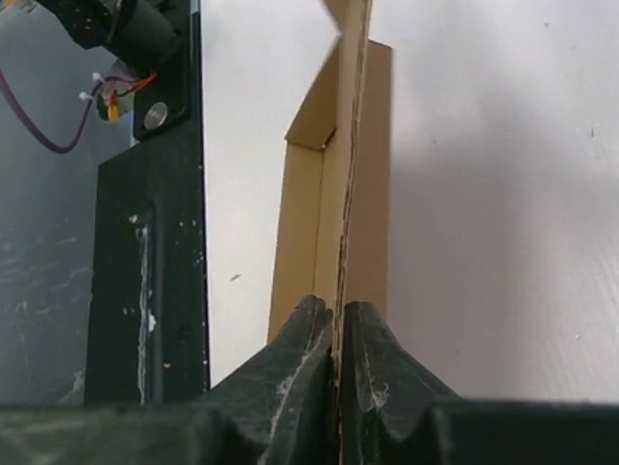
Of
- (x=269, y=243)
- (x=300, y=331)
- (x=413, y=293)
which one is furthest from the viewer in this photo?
(x=269, y=243)

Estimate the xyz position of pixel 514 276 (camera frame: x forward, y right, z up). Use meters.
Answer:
(0.327, 0.121, -0.026)

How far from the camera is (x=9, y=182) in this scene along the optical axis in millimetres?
686

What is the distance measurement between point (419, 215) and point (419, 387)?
299 mm

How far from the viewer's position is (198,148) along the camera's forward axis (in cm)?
52.3

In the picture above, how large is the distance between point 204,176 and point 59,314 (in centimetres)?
19.4

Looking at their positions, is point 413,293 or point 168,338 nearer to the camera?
point 413,293

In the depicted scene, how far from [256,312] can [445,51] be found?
23.8 cm

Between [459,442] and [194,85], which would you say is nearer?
[459,442]

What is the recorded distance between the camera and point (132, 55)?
1.868 feet

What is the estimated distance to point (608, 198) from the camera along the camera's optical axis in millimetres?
313

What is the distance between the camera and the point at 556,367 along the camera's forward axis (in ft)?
0.98

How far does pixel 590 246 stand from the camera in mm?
310

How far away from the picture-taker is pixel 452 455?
31 mm

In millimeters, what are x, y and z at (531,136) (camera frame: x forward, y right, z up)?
(352, 141, 61)

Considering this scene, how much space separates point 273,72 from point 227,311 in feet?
0.70

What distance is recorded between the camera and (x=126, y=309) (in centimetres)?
49.6

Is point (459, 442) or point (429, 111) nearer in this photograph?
point (459, 442)

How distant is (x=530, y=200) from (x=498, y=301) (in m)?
0.07

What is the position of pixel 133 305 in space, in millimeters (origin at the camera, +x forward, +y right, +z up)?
(494, -150, -63)

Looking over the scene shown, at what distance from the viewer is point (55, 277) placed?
1.871 feet

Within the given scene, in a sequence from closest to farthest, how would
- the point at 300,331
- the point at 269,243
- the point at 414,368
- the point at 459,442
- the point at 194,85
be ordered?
the point at 459,442 < the point at 414,368 < the point at 300,331 < the point at 269,243 < the point at 194,85
